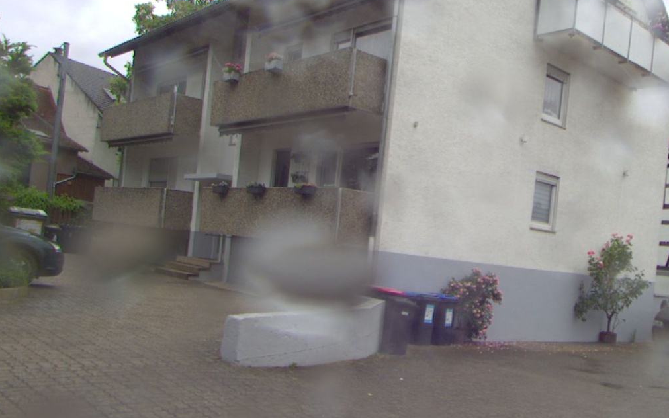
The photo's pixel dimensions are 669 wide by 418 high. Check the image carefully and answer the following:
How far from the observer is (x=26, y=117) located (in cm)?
1047

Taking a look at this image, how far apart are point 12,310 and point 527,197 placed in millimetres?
11460

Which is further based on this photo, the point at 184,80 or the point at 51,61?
the point at 51,61

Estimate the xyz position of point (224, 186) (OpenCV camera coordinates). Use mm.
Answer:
(-2647, -527, 17031)

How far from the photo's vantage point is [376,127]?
15.1 m

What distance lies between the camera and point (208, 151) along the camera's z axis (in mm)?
21048

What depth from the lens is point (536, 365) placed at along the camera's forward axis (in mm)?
12445

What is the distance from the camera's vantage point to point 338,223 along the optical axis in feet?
44.0

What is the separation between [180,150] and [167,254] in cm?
350

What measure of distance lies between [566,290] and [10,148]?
13461mm

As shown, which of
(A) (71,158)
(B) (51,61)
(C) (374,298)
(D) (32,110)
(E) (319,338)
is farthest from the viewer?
(B) (51,61)

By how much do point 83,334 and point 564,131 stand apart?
13.3 m

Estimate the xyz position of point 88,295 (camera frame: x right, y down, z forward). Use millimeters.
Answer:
(-4142, 1451, 11990)

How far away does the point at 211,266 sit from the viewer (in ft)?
61.5

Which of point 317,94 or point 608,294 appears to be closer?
point 317,94

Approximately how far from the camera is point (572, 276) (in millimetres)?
17505

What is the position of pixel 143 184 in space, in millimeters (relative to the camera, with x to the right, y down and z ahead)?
(-7071, -846, 26413)

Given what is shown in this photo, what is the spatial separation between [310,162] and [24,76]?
312 inches

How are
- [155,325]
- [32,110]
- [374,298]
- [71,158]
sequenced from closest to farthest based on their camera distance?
[155,325]
[32,110]
[374,298]
[71,158]

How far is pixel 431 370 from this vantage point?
975 cm

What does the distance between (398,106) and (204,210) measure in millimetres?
6797

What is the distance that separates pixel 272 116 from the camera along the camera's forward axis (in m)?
15.8

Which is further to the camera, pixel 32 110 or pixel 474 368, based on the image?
pixel 474 368
